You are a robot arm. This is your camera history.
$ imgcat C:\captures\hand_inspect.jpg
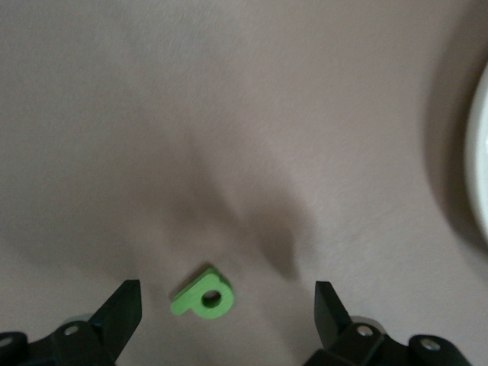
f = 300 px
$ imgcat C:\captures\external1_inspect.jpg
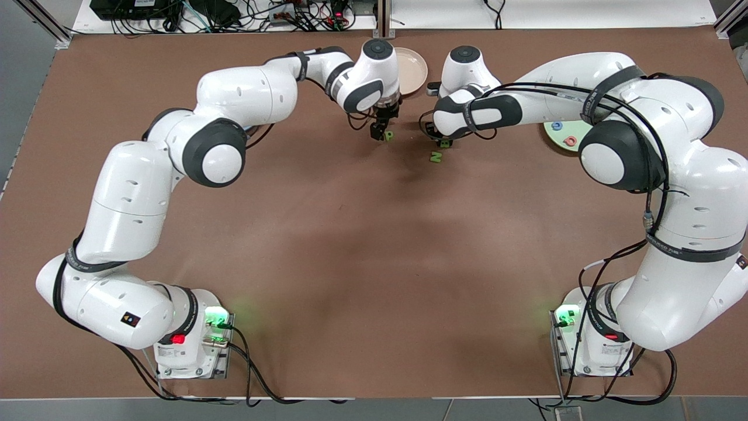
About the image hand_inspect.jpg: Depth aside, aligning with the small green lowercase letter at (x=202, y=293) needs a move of 0.5 in left and 0.2 in up.
